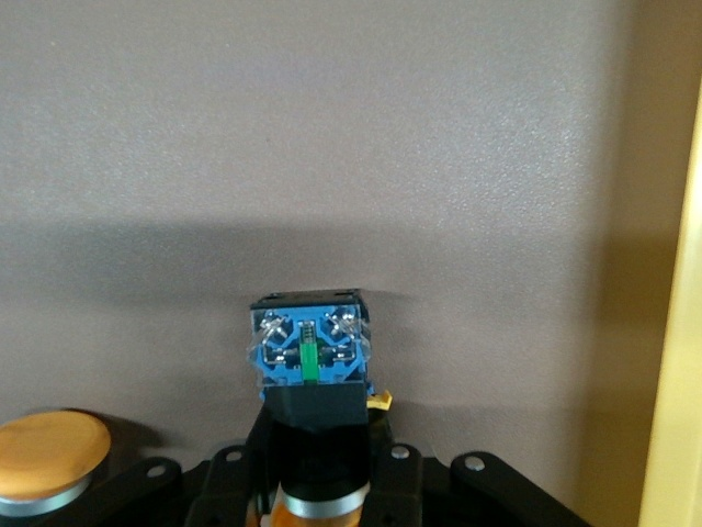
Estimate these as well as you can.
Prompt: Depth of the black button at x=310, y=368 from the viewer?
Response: About 0.127 m from the camera.

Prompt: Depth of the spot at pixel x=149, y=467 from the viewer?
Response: About 0.108 m from the camera.

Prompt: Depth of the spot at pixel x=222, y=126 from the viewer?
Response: About 0.147 m from the camera.

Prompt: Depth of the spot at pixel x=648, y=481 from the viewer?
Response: About 0.126 m from the camera.

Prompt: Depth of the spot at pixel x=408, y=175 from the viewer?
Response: About 0.146 m from the camera.

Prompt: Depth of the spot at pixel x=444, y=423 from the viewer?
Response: About 0.155 m from the camera.

